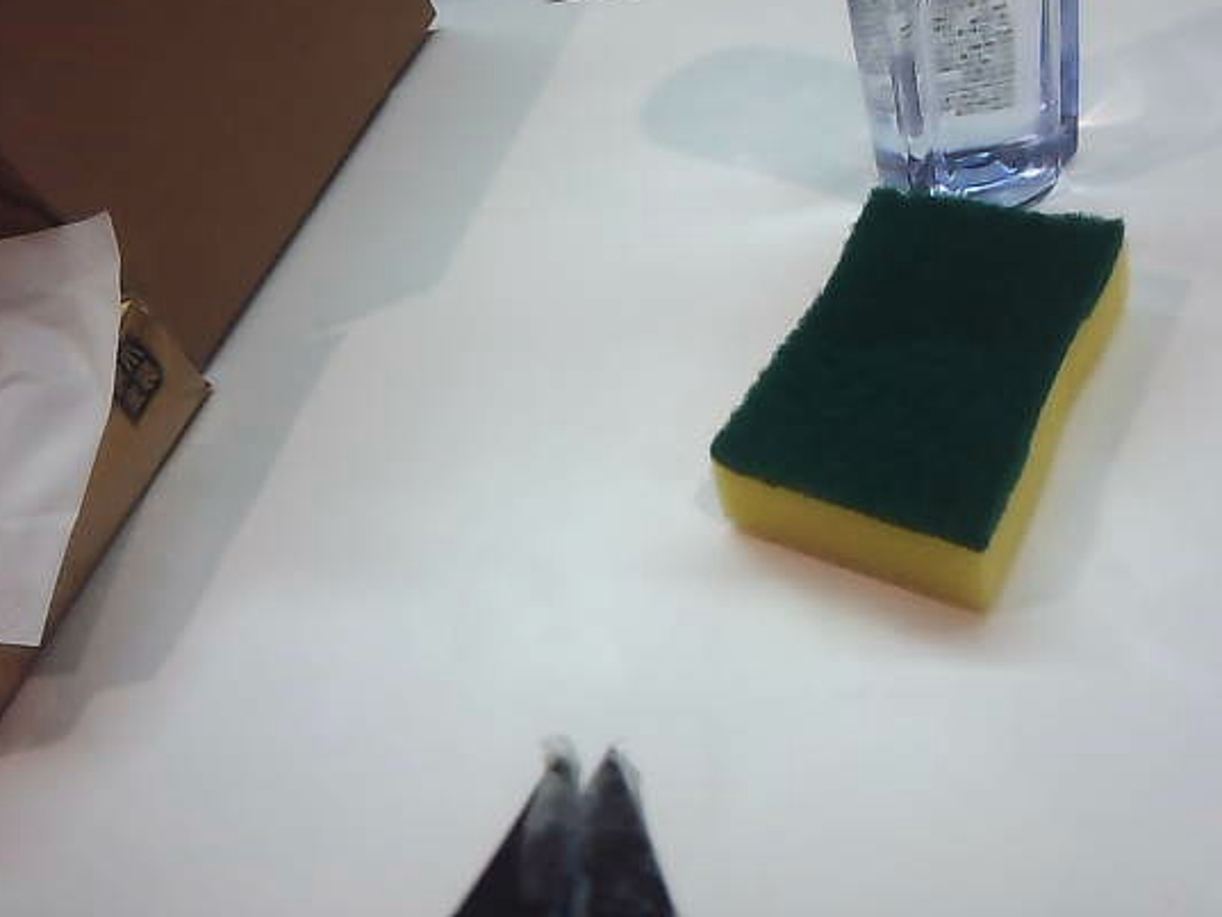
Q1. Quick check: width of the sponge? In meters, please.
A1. around 0.070 meters

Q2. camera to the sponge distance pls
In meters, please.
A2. around 0.246 meters

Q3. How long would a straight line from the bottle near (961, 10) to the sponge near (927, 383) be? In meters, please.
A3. around 0.099 meters

